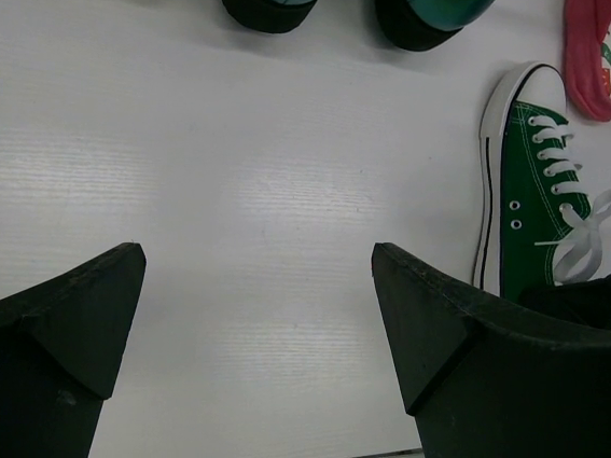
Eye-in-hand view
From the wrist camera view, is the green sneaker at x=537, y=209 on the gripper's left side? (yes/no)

no

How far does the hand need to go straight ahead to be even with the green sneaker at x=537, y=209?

14.6 centimeters

